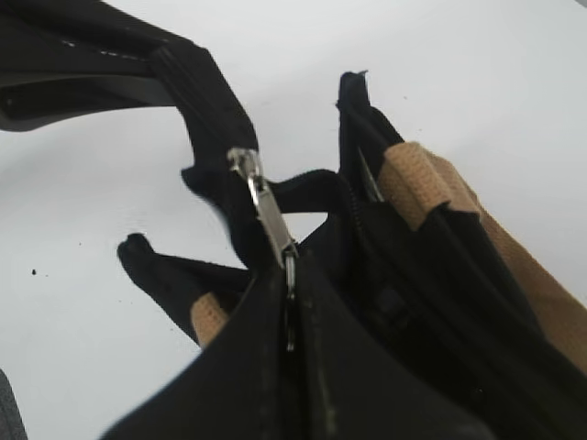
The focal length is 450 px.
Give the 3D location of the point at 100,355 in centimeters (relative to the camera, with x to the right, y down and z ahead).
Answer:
(-14.5, 11.3, 33.7)

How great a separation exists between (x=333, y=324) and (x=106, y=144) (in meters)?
0.395

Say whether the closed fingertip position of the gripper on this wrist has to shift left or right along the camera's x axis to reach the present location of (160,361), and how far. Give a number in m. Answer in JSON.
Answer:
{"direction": "left", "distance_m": 0.096}

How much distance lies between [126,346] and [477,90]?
1.132 ft

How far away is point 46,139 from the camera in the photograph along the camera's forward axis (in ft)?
1.453

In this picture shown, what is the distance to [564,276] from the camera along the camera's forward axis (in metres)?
0.301

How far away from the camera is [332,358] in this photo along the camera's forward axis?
0.075m

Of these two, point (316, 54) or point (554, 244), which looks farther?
point (316, 54)

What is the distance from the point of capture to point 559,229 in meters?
0.315

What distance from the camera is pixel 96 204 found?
39.8 cm

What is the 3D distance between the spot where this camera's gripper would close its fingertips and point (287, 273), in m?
0.015

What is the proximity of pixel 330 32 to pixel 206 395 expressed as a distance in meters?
0.423

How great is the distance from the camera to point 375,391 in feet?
0.213

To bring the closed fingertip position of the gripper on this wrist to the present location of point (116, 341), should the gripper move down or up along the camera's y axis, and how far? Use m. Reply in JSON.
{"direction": "down", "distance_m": 0.078}

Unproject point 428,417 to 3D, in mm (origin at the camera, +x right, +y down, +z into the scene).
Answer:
(17, 27, 58)

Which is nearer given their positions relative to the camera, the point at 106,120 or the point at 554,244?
the point at 554,244

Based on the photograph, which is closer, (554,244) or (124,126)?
(554,244)

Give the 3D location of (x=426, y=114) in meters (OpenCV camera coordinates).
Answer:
(0.110, -0.075, 0.377)

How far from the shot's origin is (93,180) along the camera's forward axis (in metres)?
0.411

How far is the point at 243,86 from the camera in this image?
0.429m

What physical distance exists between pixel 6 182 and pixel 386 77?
1.202 feet

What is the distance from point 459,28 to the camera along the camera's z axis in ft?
1.343

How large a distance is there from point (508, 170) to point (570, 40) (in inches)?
5.67

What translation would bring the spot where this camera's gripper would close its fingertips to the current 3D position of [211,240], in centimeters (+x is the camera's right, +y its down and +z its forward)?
(-6.7, 0.5, 24.2)

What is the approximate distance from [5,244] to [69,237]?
61 mm
